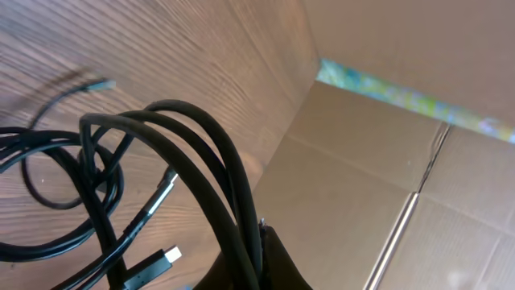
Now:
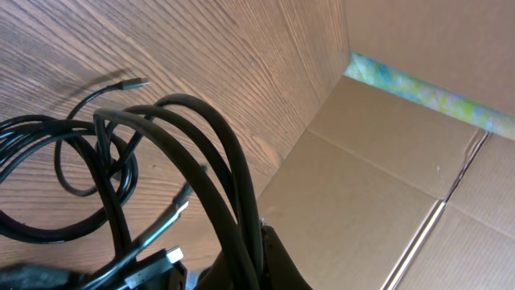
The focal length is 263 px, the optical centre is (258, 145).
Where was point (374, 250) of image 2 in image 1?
[358, 245]
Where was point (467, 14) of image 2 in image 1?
[415, 24]
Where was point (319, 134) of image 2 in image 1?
[297, 139]
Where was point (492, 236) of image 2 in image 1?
[461, 220]
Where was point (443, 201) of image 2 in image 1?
[416, 193]
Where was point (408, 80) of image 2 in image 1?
[375, 81]
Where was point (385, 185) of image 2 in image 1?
[363, 183]
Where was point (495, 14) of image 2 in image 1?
[437, 23]
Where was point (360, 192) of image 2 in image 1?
[341, 191]
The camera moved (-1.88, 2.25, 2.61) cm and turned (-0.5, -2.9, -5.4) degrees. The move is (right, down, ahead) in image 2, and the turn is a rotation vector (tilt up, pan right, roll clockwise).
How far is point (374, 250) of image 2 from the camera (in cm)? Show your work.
In image 1: (358, 245)
Lens distortion: small
With the camera's turn undone = (358, 245) rotated by (0.5, 2.9, 5.4) degrees = (363, 254)
Shift in x = 363 − 374 = -11 px
Pixels from centre = 363 − 258 = 105 px
Depth = (focal length × move right − pixels from centre × move ahead) ÷ shift = (263 × (-1.88) − 105 × 2.61) ÷ (-11) = (-494.44 − 274.05) ÷ (-11) = -768.49 ÷ (-11) = 69.9 cm
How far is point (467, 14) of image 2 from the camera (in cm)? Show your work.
In image 1: (415, 24)
Lens distortion: small
With the camera's turn undone = (415, 24) rotated by (0.5, 2.9, 5.4) degrees = (446, 34)
Shift in x = 446 − 467 = -21 px
Pixels from centre = 446 − 258 = 188 px
Depth = (focal length × move right − pixels from centre × move ahead) ÷ shift = (263 × (-1.88) − 188 × 2.61) ÷ (-21) = (-494.44 − 490.68) ÷ (-21) = -985.12 ÷ (-21) = 46.9 cm
